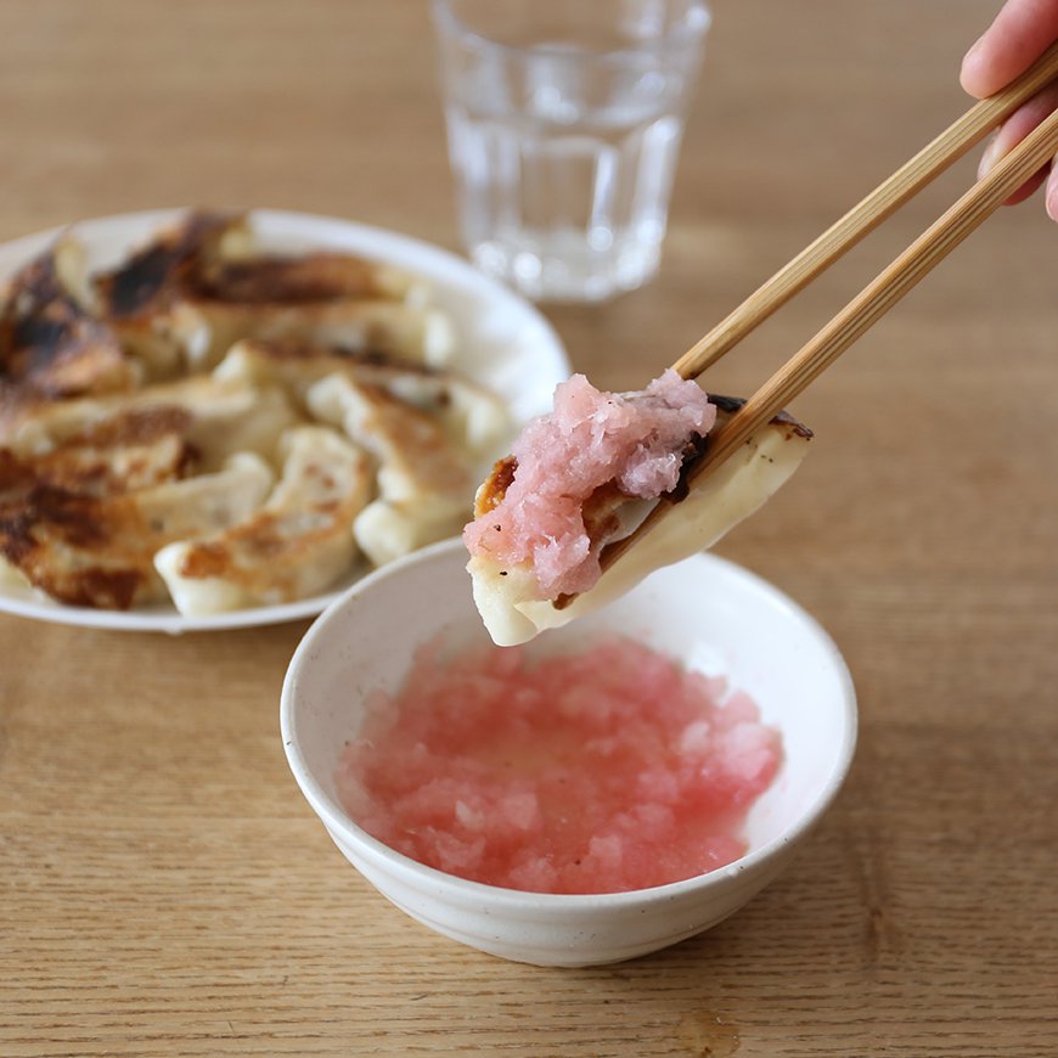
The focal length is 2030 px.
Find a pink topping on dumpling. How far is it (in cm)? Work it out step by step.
Pixel: (583, 468)
Edge pixels: (495, 561), (682, 378)
Span in pixels = sqrt((682 - 495)**2 + (561 - 378)**2) = 262 px
Real span ~ 5.0 cm
Distance = focal length * real span / span in pixels = 2030 * 5.0 / 262 = 38.7 cm
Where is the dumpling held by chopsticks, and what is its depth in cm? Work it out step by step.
Pixel: (609, 499)
Edge pixels: (471, 574), (787, 416)
Span in pixels = sqrt((787 - 471)**2 + (574 - 416)**2) = 353 px
Real span ~ 6.8 cm
Distance = focal length * real span / span in pixels = 2030 * 6.8 / 353 = 39.1 cm
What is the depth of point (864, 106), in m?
0.80
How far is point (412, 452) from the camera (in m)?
0.53
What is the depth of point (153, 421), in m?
0.53
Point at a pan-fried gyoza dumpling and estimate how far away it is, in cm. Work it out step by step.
Pixel: (259, 298)
Edge pixels: (96, 283), (446, 318)
Span in pixels = sqrt((446 - 96)**2 + (318 - 283)**2) = 352 px
Real span ~ 10.1 cm
Distance = focal length * real span / span in pixels = 2030 * 10.1 / 352 = 58.2 cm
